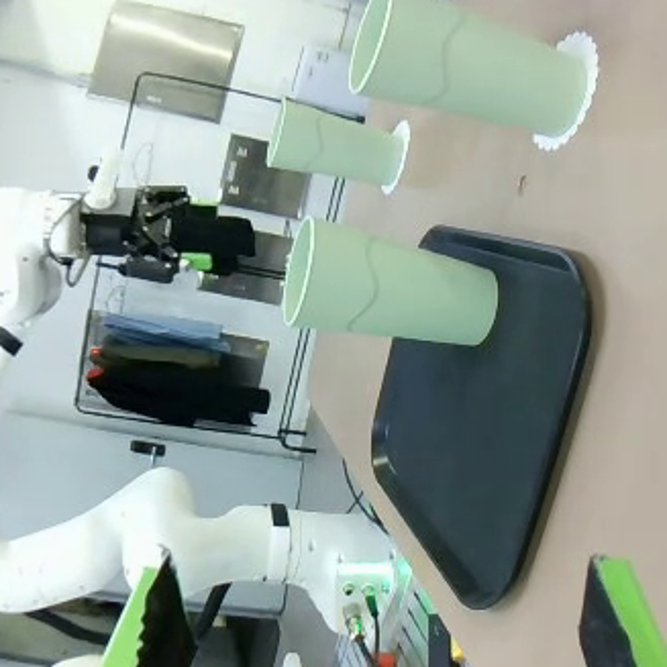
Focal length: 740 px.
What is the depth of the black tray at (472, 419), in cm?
59.8
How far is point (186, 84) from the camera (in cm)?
392.8
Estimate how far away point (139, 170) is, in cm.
393.7
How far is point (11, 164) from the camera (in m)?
3.759
